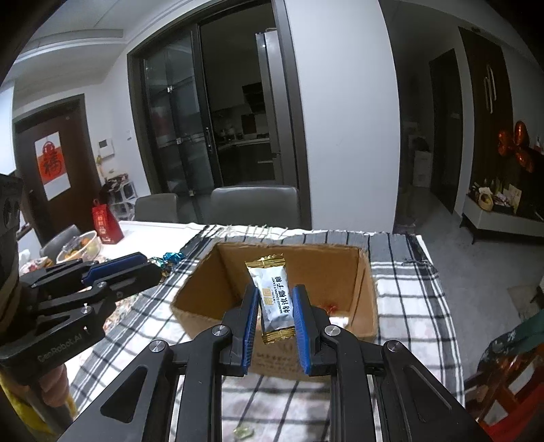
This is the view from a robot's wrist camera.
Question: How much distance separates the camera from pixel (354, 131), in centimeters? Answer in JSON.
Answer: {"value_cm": 108.8}

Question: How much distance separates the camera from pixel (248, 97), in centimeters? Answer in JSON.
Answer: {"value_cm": 302.9}

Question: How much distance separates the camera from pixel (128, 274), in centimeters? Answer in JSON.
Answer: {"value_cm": 11.4}

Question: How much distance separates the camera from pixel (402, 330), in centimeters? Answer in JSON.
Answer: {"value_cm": 29.5}

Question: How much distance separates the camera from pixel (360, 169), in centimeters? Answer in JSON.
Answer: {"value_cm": 120.3}

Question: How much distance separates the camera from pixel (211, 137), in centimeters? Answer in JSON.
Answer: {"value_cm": 148.5}

